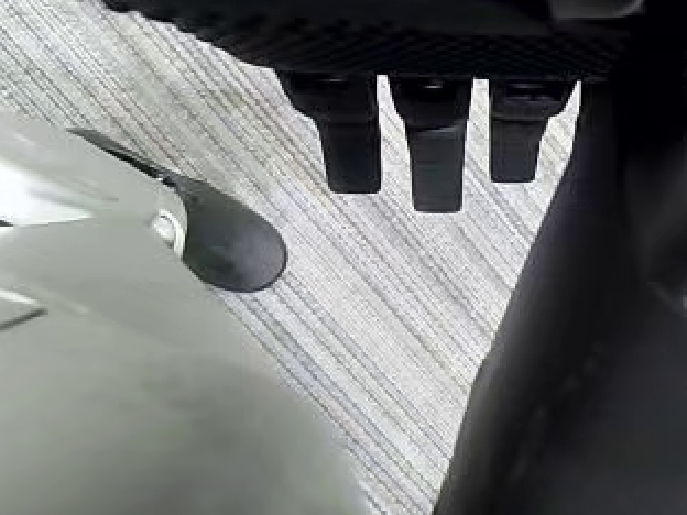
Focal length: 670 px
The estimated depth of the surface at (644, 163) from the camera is 7 cm.
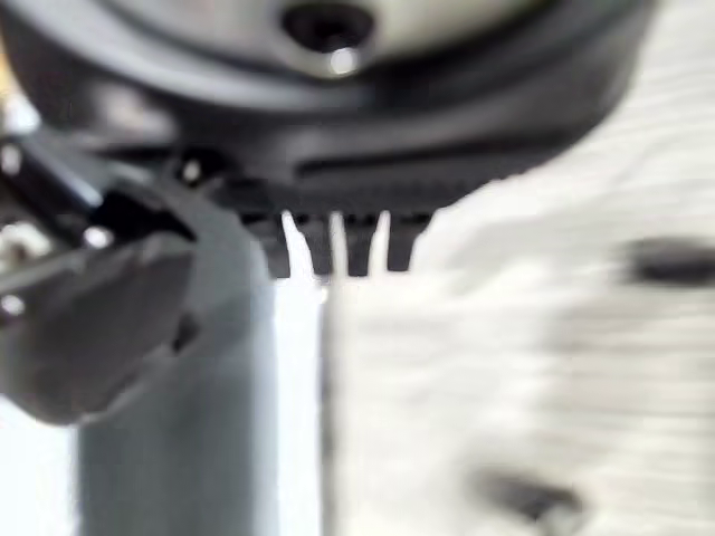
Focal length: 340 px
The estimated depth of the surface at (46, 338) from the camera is 9 cm.
